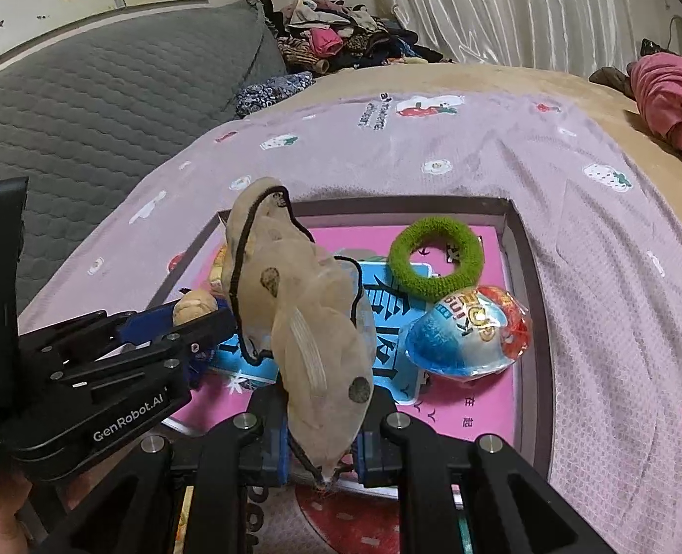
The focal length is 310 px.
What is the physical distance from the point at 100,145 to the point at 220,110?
49.7 cm

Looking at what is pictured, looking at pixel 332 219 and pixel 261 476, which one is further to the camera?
pixel 332 219

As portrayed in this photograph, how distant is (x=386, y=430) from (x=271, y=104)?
3.745 ft

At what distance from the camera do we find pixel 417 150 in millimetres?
361

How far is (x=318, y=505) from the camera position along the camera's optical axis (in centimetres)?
13.0

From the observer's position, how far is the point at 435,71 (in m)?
0.90

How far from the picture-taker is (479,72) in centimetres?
82.8

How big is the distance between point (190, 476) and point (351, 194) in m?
0.29

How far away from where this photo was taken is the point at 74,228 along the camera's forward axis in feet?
1.61

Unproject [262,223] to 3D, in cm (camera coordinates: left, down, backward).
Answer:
(2.5, -1.7, -9.5)

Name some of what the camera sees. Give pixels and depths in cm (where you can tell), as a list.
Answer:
- green hair ring (435, 255)
- sheer beige spotted hair scrunchie (310, 324): 7.9 cm
- grey quilted headboard (77, 101)
- blue-and-red egg-shaped packet (469, 334): 13.5 cm

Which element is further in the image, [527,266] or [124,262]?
[124,262]

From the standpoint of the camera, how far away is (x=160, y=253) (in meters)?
0.34

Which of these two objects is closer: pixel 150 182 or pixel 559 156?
pixel 559 156

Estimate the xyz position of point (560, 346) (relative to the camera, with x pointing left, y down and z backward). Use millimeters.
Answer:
(-143, 43, -155)

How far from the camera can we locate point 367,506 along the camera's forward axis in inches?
4.93

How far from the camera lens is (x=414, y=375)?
0.570 ft

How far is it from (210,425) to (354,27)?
1871 mm
